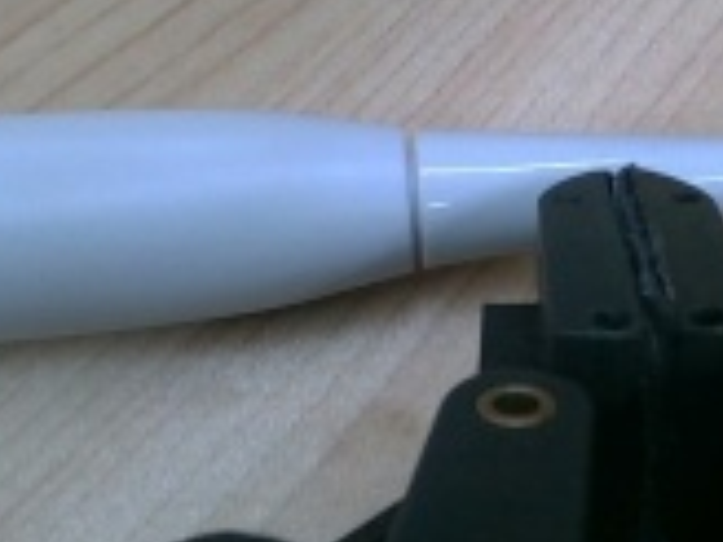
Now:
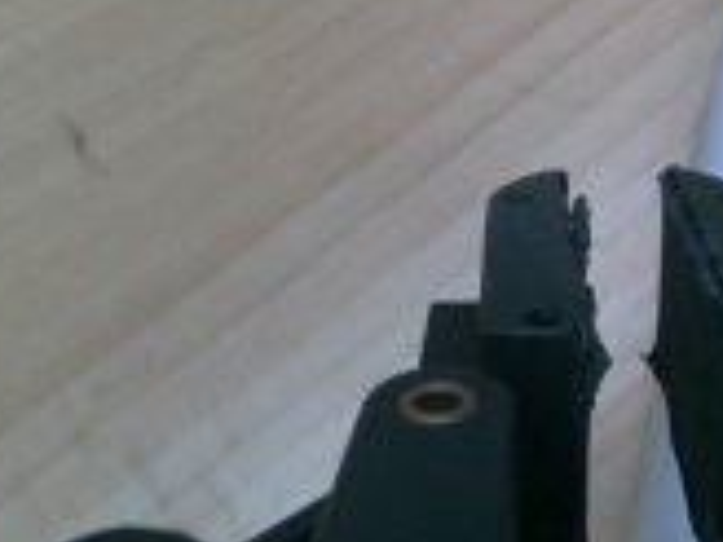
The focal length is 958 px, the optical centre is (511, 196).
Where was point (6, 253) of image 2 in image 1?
out of view
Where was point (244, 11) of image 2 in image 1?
out of view
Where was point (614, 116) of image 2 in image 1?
out of view
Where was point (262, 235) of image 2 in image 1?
out of view
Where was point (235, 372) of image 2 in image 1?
out of view
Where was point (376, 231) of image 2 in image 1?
out of view
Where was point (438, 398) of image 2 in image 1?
on the gripper
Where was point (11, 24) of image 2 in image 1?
out of view
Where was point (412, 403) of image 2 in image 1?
on the gripper
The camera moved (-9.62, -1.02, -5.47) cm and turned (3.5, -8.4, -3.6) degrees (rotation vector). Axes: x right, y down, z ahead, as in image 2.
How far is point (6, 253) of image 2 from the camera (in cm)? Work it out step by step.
In image 1: out of view, so can't triangulate
Depth by eye ≈ 18.6 cm
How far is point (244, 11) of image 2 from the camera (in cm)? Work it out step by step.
In image 1: out of view, so can't triangulate
Depth by eye ≈ 20.5 cm
